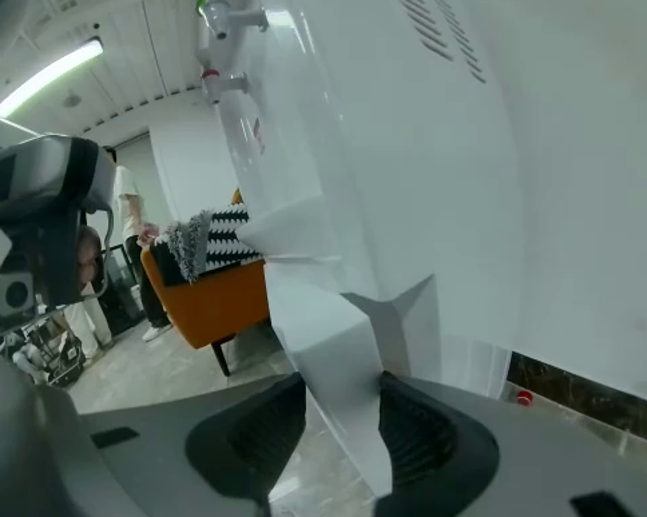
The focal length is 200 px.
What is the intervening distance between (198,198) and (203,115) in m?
1.24

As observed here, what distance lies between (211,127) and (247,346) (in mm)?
3054

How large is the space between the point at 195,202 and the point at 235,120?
109.47 inches

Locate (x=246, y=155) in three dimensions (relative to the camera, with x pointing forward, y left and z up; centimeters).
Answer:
(28.4, 11.7, 15.5)

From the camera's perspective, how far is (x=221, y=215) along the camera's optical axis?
0.61 meters

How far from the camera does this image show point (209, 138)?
8.140ft

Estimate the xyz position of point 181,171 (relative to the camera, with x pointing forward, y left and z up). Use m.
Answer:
(2.403, 1.937, 1.191)

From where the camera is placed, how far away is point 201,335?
628 millimetres

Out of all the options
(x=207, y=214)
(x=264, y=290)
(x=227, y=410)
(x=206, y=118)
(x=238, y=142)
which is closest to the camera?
(x=227, y=410)

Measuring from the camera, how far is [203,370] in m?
0.76

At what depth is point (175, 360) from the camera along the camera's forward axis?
919 mm

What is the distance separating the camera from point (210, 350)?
0.90m

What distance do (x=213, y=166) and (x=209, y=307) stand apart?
8.639ft

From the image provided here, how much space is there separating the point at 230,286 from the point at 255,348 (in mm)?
330

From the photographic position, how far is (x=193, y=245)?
1.836ft

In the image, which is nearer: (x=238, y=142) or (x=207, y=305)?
(x=238, y=142)

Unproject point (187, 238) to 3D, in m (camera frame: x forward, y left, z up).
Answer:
(0.556, 0.405, 0.065)

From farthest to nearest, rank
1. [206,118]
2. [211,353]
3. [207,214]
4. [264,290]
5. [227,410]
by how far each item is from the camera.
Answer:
[206,118], [211,353], [264,290], [207,214], [227,410]

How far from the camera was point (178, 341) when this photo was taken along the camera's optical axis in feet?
3.74

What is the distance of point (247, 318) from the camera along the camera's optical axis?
0.69m

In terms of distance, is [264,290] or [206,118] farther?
[206,118]

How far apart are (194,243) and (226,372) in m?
0.49

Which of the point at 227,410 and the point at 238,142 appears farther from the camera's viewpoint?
the point at 238,142
